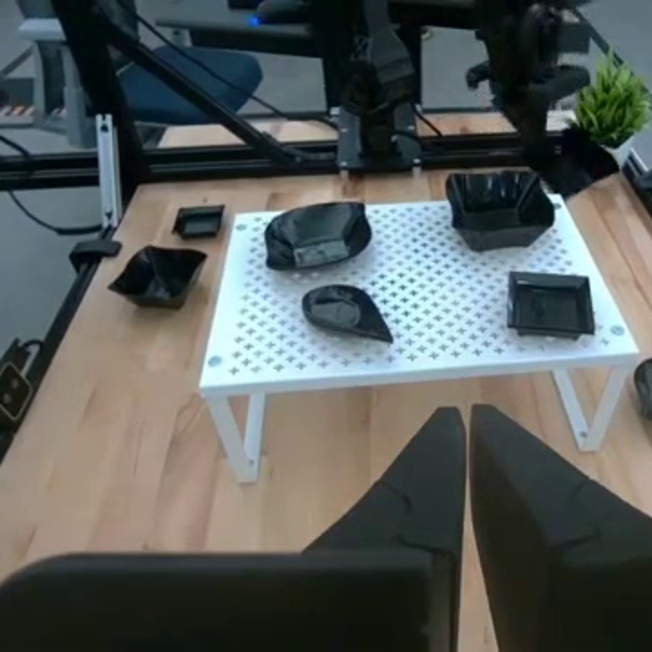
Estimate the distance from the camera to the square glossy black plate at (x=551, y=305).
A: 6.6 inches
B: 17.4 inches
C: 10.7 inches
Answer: B
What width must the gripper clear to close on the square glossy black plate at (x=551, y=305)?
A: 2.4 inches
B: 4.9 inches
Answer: A
